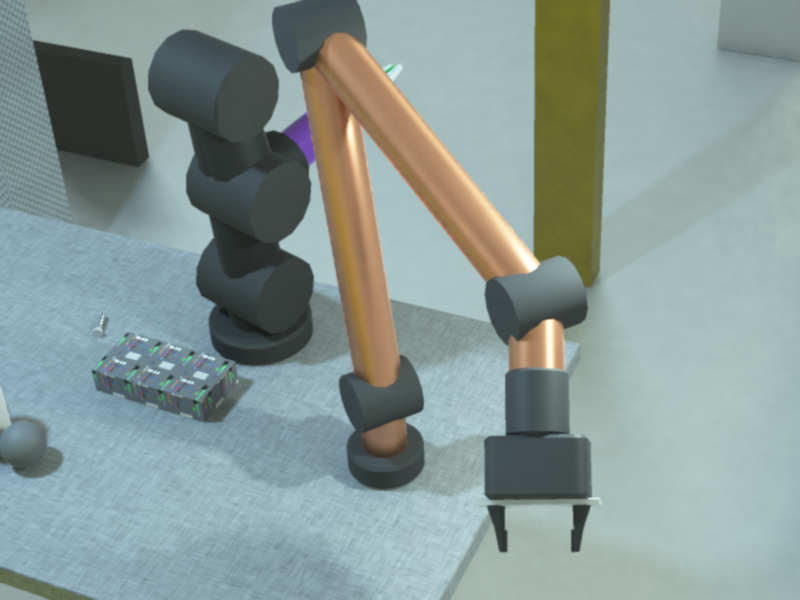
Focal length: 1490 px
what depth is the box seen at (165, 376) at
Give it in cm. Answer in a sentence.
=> The scene depth at the box seen at (165, 376) is 189cm.
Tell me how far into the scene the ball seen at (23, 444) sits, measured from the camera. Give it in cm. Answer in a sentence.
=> The range from the camera to the ball seen at (23, 444) is 179cm.
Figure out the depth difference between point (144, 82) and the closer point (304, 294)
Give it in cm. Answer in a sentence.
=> The depth of point (144, 82) minus the depth of point (304, 294) comes out to 219cm.
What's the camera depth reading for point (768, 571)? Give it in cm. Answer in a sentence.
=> From the lens, point (768, 571) is about 262cm away.
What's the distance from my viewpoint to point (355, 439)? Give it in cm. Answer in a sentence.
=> Seen from the camera, point (355, 439) lies at a depth of 179cm.
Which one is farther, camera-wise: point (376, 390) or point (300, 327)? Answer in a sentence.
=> When point (376, 390) and point (300, 327) are compared by camera distance, the farther is point (300, 327).
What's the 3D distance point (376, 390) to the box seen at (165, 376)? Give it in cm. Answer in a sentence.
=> distance from point (376, 390) to the box seen at (165, 376) is roughly 34cm
